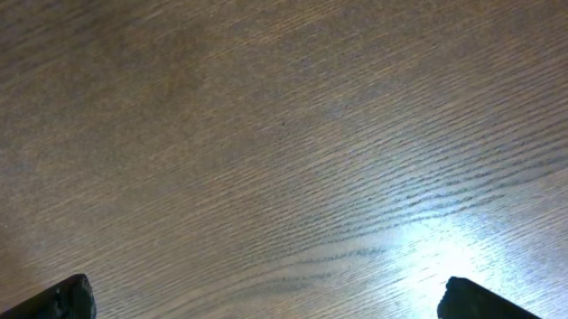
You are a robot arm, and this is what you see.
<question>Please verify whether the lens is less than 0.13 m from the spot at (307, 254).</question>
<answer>Nope</answer>
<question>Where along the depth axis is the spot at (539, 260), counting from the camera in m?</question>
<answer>0.227 m</answer>
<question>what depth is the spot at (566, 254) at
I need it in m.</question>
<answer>0.229 m</answer>
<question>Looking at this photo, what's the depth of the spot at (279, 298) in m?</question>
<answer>0.214 m</answer>
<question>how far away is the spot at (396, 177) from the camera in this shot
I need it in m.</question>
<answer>0.207 m</answer>
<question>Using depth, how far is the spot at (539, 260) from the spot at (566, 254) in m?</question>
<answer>0.017 m</answer>
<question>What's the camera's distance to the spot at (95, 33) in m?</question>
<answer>0.176 m</answer>
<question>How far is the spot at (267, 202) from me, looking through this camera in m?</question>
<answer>0.202 m</answer>
